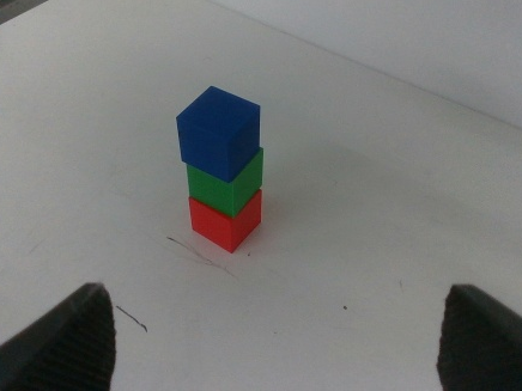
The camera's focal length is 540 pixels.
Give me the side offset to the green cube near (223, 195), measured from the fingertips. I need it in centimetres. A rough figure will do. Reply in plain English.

Taken left-right from the claw, the green cube near (223, 195) is located 3 cm to the left.

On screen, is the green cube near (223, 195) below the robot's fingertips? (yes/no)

No.

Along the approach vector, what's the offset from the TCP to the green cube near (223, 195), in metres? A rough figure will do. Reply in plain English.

The forward distance from the fingertips along the approach axis to the green cube near (223, 195) is 0.34 m.

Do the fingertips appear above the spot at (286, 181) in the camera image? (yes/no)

No.

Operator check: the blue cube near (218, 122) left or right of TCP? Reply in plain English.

To line up with the blue cube near (218, 122), the gripper must shift left.

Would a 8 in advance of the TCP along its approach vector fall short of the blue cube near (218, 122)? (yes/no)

Yes.

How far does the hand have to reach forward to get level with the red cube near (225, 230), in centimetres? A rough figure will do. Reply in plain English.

In the gripper's forward direction, the gap from the tips to the red cube near (225, 230) measures 36 cm.

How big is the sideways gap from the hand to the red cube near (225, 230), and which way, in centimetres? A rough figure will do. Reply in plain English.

With respect to the gripper tips, the lateral displacement of the red cube near (225, 230) is 3 cm to the left.

